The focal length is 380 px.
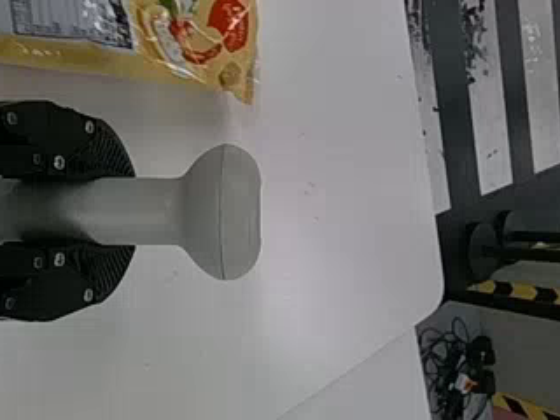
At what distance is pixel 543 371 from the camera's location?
198.1 cm

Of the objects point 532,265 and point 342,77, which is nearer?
point 342,77

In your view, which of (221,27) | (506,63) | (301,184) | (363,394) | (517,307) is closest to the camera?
(221,27)

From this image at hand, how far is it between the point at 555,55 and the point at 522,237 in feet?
4.872

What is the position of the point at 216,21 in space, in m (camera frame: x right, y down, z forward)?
(-0.048, -0.139, 0.277)

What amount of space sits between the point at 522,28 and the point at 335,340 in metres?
2.889

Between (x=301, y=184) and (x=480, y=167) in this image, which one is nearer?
(x=301, y=184)

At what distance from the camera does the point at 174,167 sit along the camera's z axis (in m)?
0.310

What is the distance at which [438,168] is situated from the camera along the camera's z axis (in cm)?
193.0

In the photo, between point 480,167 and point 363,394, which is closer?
point 363,394

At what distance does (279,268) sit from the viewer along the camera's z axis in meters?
0.376

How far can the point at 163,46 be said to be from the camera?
250 mm

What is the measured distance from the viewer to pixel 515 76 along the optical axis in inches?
96.66

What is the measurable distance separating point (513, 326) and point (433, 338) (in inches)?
20.09

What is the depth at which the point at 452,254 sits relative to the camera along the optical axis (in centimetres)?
201.7

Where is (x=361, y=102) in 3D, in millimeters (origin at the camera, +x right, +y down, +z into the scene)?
(94, -126, 449)

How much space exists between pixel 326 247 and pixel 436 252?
0.694 ft

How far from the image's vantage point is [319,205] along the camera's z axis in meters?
0.408

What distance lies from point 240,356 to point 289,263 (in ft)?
0.326

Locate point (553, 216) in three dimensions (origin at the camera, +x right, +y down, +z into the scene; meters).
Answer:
(1.955, 0.044, 2.841)

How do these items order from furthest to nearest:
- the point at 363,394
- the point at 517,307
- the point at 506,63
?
the point at 506,63
the point at 517,307
the point at 363,394

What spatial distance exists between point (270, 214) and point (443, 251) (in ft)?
5.933

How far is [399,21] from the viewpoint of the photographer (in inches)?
19.42
